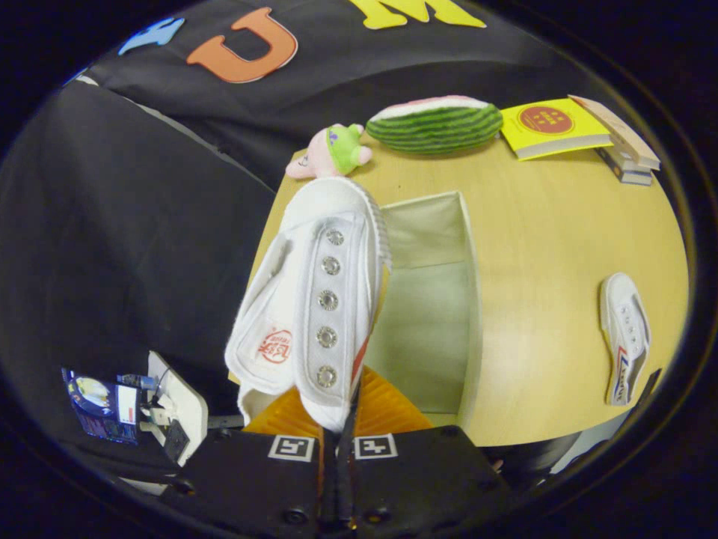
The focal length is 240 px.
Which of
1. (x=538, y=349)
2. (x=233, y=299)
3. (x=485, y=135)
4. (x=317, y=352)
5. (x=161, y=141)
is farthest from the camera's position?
(x=233, y=299)

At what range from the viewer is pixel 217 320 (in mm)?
821

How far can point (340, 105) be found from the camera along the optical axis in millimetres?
606

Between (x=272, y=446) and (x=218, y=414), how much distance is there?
46.11 inches

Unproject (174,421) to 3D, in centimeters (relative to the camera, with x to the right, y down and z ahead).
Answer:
(-60.8, 58.8, 48.9)

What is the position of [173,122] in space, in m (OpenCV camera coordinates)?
(-0.687, -0.675, 0.563)

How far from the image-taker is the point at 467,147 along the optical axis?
41.4cm

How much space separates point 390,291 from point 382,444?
33.5 centimetres

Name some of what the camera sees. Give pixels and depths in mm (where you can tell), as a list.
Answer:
- open storage box (439, 299): 353 mm
- white canvas shoe (315, 299)
- pale wooden desk (544, 247): 310 mm

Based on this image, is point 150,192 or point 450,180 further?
point 150,192

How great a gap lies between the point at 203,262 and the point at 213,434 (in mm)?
877

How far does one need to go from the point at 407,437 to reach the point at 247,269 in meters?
0.973

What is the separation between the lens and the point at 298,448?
58mm

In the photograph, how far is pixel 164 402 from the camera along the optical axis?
0.515 metres

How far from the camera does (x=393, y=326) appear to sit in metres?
0.366

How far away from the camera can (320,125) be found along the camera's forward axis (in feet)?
2.261

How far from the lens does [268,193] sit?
0.961 meters

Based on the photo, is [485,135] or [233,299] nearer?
[485,135]
